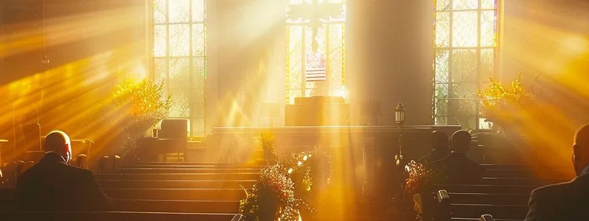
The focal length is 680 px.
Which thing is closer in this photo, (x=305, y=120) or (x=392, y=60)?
(x=305, y=120)

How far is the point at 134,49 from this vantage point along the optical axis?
42.6ft

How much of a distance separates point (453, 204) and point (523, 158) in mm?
6837

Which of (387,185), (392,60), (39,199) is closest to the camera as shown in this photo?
(39,199)

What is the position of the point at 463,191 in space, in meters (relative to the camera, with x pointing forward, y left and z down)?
(5.22, -1.23, 0.60)

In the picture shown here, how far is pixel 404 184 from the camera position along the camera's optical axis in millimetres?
6797

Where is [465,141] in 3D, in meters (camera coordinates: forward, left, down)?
(5.95, -1.42, 0.26)

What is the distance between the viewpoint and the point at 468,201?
463 centimetres

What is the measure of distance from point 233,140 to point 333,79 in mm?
3756

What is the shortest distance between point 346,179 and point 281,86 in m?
4.53

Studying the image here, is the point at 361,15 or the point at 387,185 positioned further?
the point at 361,15

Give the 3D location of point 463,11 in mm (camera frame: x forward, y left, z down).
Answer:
(12956, -3023, -1803)

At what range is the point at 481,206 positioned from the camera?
419 cm

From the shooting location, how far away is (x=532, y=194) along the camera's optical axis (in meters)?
2.96

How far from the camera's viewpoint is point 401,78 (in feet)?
41.4

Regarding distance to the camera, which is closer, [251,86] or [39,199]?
[39,199]

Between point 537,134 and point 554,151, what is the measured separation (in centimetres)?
39

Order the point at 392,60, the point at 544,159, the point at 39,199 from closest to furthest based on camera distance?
the point at 39,199 → the point at 544,159 → the point at 392,60

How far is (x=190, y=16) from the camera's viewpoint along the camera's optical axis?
43.6ft

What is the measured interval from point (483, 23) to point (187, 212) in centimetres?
1009

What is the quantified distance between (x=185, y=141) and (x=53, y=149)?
281 inches

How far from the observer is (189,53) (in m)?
13.2

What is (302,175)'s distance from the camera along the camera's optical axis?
6.52 metres
